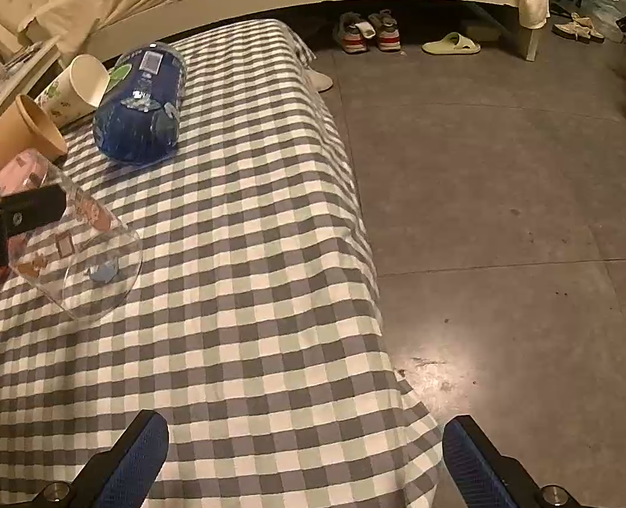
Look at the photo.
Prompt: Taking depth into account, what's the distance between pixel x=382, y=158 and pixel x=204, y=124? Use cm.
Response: About 72.8 cm

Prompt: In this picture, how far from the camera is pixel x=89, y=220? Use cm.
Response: About 17.3 cm

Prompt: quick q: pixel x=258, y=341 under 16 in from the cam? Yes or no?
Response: Yes

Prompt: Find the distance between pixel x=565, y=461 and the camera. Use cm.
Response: About 50.0 cm

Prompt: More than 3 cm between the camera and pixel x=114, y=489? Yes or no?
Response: Yes

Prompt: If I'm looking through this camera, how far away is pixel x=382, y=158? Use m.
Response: About 0.945 m

